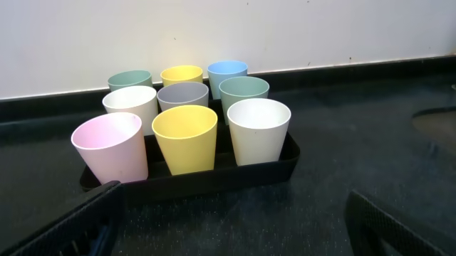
> i want the yellow cup at <184, 139> where the black tray at <289, 163> is. how far left/right, up/down and forward/back in camera terms? [centimetres] A rough figure will do.
Right: 12cm, down: 3cm, forward: 4cm.
> Given that the yellow cup at <184, 139> won't move, must the pink cup at <111, 146> go left or right to reach it?
Right.
> Is the yellow cup at <184, 139> wider than 4cm in width? Write 1 for yes and 0 for no.
1
> Does the white cup at <259, 131> measure wider than 10cm? Write 1 for yes and 0 for no.
0
> From the camera's view, compared with the pink cup at <111, 146>, is the white cup at <259, 131> right or left?
Right.
